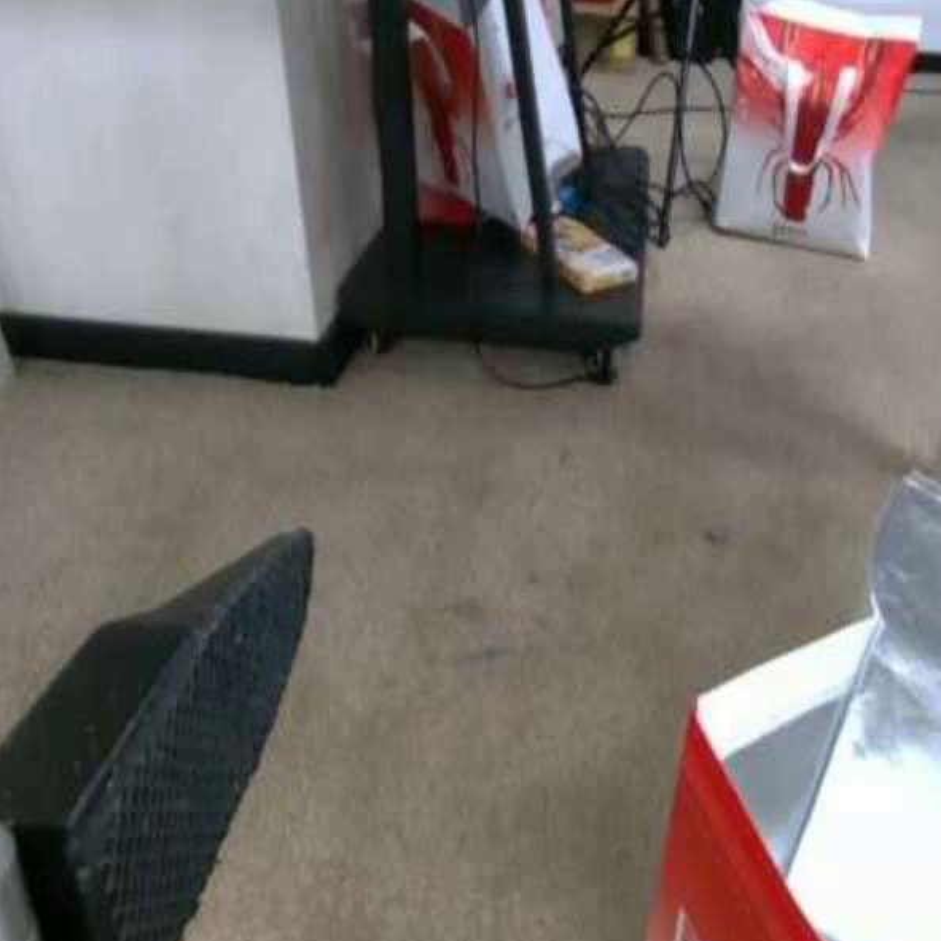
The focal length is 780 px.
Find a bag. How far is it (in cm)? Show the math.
Position in the image: (822, 75)
Opposite edges: (733, 107), (883, 137)
Size in pixels = √((883 − 733)² + (137 − 107)²) = 153 px
Actual size ≈ 26.2 cm
Depth = focal length × actual size / size in pixels = 780 × 26.2 / 153 = 133.6 cm
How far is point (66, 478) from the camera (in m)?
0.885
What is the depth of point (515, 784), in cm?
62.2
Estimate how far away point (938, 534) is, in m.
0.360
